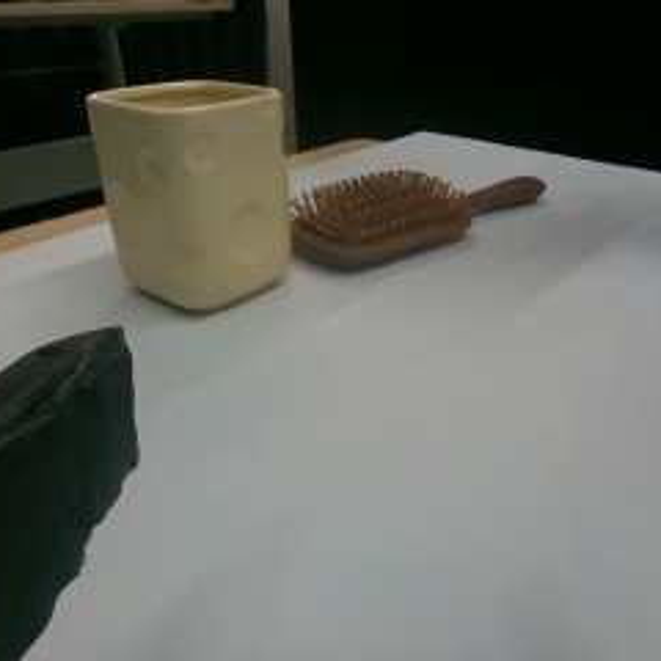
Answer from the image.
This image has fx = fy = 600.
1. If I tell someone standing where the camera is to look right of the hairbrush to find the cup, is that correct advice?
no
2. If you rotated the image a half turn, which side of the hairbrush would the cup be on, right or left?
right
